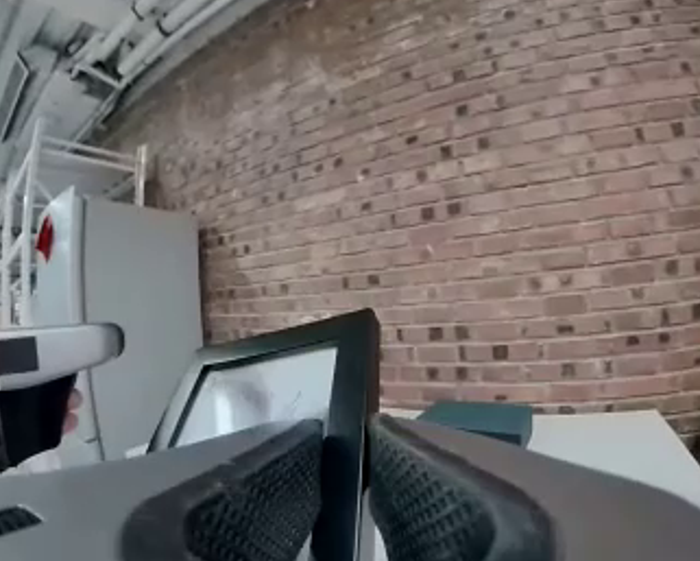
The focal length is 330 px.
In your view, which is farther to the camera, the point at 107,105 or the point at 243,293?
the point at 107,105

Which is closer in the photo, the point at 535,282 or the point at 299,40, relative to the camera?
the point at 535,282

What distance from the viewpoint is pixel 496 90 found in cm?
87.5

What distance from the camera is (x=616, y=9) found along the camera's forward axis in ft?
2.20

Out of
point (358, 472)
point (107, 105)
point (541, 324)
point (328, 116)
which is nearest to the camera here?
point (358, 472)

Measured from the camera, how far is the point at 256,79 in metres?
1.34

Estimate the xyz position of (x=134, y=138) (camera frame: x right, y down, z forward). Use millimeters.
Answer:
(-1457, -933, 1872)

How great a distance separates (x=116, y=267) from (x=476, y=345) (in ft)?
4.08

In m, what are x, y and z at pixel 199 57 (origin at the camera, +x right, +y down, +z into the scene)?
(-0.867, -1.262, 1.559)

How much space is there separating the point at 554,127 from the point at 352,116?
2.220 ft

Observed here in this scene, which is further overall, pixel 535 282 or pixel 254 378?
pixel 535 282

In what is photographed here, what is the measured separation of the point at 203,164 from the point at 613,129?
165.8 centimetres

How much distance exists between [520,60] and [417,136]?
41.1cm

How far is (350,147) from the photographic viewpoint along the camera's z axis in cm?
111.2

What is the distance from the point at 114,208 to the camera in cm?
105.1

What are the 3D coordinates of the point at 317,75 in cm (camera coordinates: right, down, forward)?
(-13.1, -81.8, 117.8)

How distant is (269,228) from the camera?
1284mm

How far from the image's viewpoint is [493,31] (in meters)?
0.86

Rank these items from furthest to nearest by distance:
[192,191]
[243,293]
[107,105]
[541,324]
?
[107,105] > [192,191] > [243,293] > [541,324]

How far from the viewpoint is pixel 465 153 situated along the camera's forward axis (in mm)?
930

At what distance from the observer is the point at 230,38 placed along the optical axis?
1.44 meters

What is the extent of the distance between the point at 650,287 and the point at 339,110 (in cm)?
114.8

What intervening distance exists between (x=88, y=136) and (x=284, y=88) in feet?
6.76
